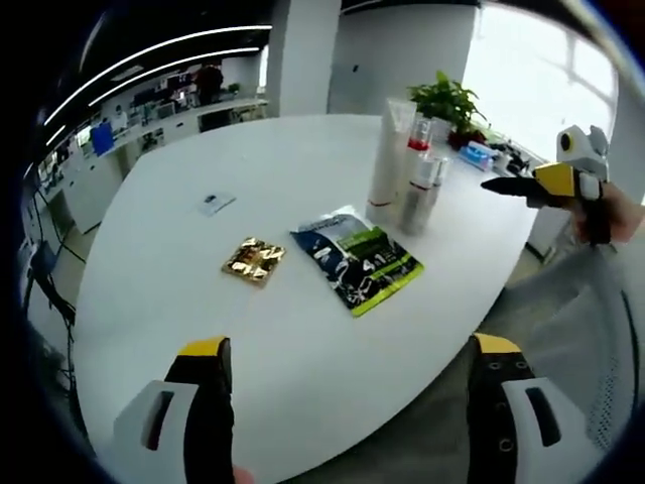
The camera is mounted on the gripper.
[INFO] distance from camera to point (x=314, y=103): 92.7 inches
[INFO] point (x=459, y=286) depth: 9.7 inches
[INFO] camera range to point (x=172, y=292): 7.6 inches
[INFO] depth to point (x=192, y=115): 57.2 inches
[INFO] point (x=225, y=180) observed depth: 15.3 inches
